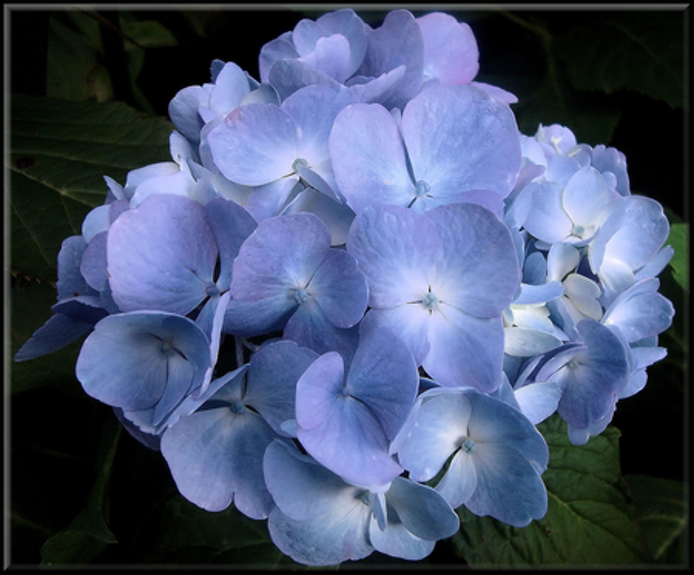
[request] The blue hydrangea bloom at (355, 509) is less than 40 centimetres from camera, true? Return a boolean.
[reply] True
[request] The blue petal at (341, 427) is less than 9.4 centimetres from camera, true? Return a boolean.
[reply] False
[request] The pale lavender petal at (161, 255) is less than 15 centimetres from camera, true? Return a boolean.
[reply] False
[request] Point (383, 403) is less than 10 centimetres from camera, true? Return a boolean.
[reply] False
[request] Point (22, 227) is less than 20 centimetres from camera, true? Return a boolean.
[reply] False
